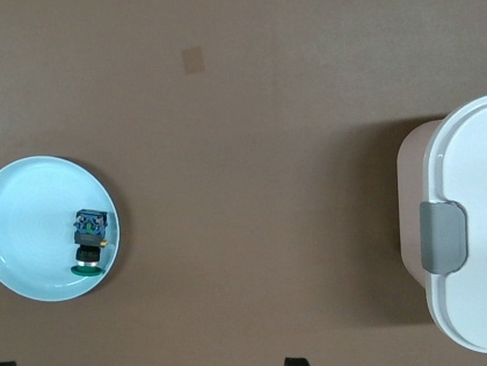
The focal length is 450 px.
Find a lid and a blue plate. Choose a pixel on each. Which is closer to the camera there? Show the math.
Lid: at (486, 166), depth ~ 38.0 cm
Blue plate: at (28, 207), depth ~ 56.9 cm
Depths: 38.0 < 56.9
Closer: lid
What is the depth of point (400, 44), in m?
0.514
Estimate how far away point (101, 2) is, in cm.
52.8
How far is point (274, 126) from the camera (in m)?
0.537
